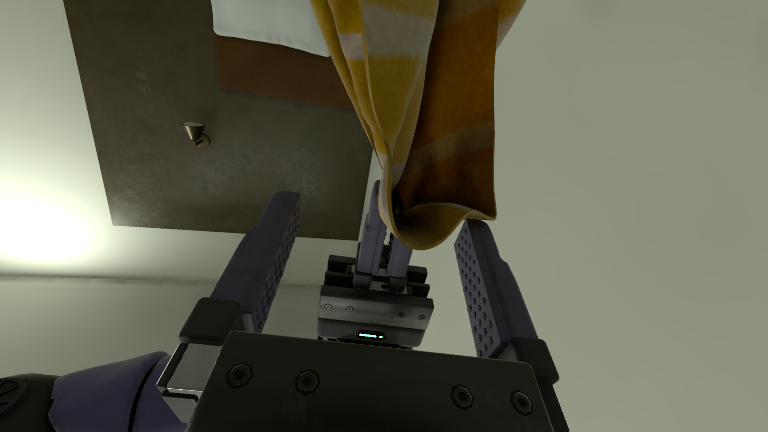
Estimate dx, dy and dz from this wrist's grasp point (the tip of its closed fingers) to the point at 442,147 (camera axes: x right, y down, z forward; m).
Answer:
(0.027, -0.032, 0.003)

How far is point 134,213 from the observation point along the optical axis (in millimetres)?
2099

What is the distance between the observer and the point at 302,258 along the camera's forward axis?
254.5 centimetres

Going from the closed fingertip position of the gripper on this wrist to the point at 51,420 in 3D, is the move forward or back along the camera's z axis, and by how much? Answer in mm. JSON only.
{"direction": "forward", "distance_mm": 50}

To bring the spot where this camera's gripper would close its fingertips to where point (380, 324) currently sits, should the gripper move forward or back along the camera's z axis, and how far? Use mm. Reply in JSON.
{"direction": "forward", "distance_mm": 58}

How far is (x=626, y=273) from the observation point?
39.1 centimetres

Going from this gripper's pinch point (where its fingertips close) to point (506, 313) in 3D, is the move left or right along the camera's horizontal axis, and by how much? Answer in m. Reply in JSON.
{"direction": "right", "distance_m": 0.038}

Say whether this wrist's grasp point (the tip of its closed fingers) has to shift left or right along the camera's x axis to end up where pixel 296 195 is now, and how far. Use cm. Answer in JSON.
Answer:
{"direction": "left", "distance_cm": 3.4}

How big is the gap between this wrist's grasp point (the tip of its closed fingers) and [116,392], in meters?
0.216

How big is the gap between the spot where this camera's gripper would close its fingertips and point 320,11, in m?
0.109

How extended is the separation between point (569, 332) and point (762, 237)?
0.255 metres

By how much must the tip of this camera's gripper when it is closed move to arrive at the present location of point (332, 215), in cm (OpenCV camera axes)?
(-40.2, -0.6, 224.0)

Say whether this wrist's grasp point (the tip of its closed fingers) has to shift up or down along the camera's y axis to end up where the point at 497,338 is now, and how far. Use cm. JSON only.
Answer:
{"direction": "down", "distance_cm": 3.4}

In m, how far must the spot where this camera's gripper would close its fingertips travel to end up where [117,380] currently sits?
0.219

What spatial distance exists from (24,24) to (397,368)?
2673mm

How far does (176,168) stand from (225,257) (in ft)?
2.522

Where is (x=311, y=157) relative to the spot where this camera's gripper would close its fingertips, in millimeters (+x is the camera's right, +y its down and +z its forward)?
(-511, -415, 2012)

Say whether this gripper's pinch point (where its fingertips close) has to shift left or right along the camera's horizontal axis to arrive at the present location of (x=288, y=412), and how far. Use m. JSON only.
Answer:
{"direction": "left", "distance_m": 0.017}

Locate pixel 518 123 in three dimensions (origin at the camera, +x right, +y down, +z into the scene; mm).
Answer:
(278, -191, 627)

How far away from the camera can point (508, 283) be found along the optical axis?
10.2 centimetres
